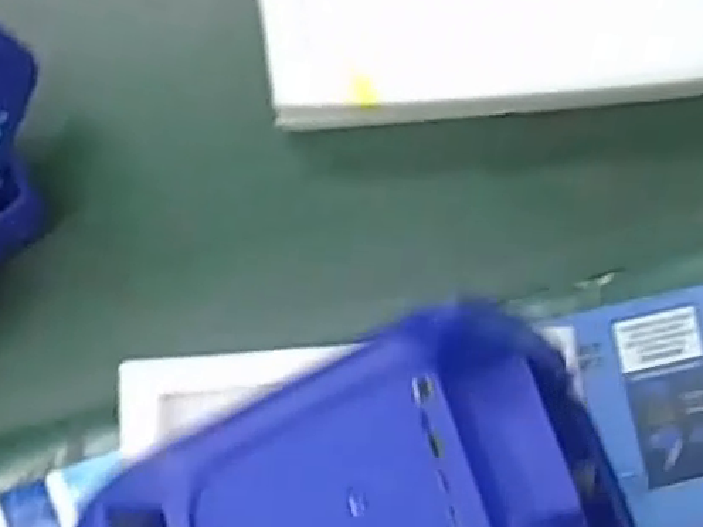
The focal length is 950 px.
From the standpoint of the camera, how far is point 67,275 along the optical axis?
740 millimetres

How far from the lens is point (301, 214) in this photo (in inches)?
27.42

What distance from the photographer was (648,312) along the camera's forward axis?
0.639m

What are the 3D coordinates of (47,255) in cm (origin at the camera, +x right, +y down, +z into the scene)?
(-21.4, -0.2, 74.6)

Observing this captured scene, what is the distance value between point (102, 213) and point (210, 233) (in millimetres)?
81

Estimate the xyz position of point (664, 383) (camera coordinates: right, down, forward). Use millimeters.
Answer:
(215, 82, 629)

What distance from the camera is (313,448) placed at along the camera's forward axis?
0.427 m

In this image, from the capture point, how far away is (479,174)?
0.672 m

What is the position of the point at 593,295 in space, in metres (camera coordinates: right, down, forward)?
(0.166, 0.021, 0.642)

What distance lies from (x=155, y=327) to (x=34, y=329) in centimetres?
8.7

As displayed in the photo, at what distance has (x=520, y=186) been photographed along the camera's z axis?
676 millimetres

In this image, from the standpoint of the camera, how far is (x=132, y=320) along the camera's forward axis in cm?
72.4

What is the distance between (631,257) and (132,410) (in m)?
0.347

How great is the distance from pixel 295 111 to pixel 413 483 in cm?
33.4

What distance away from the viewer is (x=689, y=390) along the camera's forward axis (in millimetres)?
625

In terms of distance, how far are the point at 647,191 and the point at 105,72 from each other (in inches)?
15.65

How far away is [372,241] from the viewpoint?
673 millimetres
